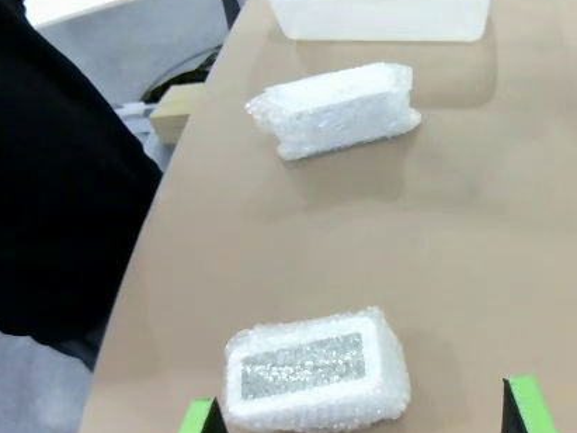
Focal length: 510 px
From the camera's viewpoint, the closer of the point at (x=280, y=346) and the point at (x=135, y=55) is the point at (x=280, y=346).
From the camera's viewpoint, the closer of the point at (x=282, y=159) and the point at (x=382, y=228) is the point at (x=382, y=228).
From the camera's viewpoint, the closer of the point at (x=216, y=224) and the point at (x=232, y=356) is the point at (x=232, y=356).
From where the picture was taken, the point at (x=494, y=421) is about 39 centimeters away.
